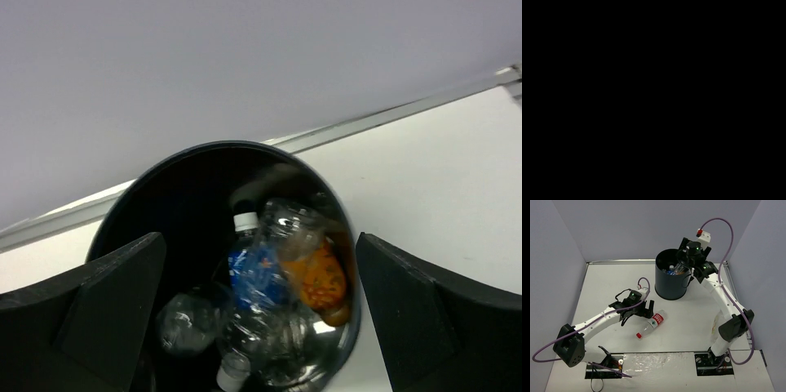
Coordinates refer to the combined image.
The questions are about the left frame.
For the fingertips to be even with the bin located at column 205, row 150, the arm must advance 13.8 centimetres.
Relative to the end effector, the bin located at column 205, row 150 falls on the left.
